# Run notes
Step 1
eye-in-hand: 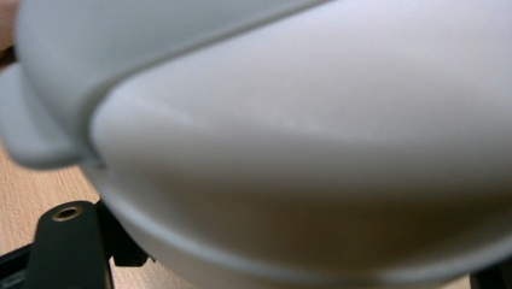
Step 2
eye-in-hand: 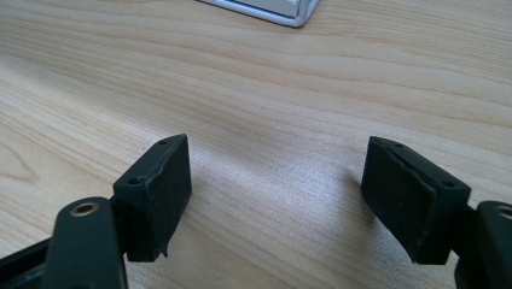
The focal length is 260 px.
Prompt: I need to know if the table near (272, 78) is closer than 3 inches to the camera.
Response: No.

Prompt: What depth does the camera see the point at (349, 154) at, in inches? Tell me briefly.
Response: 4.4 inches.

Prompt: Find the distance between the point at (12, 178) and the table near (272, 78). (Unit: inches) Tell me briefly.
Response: Roughly 4.7 inches.

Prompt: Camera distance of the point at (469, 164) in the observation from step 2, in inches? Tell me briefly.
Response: Depth: 4.4 inches.

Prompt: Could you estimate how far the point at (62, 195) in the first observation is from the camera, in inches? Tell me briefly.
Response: Estimated at 5.9 inches.

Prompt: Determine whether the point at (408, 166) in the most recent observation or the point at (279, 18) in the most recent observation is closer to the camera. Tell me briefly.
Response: Closer: the point at (408, 166) in the most recent observation

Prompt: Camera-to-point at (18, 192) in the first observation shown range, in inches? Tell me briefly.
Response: Depth: 6.0 inches.

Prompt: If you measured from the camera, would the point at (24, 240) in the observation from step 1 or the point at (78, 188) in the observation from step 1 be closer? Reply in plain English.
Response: Going with the point at (24, 240) in the observation from step 1.

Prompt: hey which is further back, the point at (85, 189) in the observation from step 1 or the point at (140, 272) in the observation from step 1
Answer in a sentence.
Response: The point at (85, 189) in the observation from step 1, it's more distant.

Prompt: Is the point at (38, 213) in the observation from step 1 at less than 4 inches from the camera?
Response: No.

